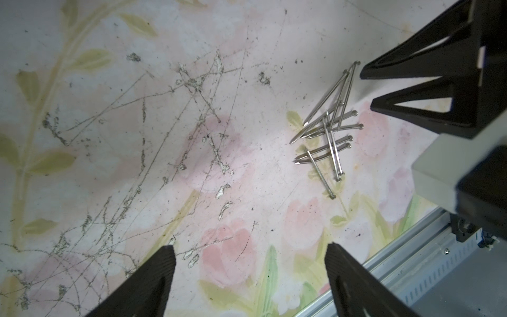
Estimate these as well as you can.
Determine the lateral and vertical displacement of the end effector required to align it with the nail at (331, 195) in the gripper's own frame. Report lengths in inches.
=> right 3.9, then down 1.9
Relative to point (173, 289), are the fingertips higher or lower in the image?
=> higher
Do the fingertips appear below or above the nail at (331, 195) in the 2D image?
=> below
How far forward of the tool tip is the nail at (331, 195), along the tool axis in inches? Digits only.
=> 4.2
